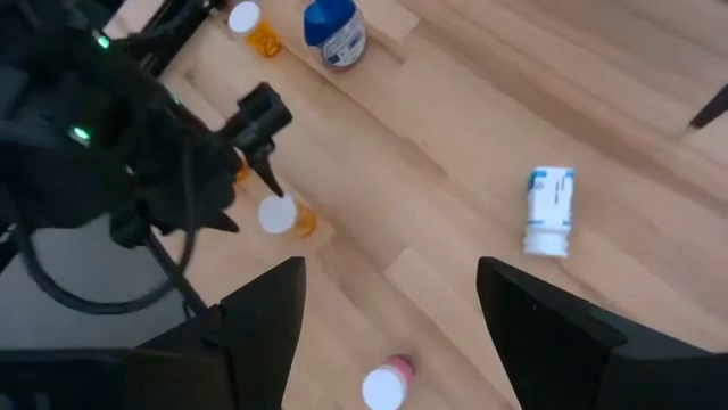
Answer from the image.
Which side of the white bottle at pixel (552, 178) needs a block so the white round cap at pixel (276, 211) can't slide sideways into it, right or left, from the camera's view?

left

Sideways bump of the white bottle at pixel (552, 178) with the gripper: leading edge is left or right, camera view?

right

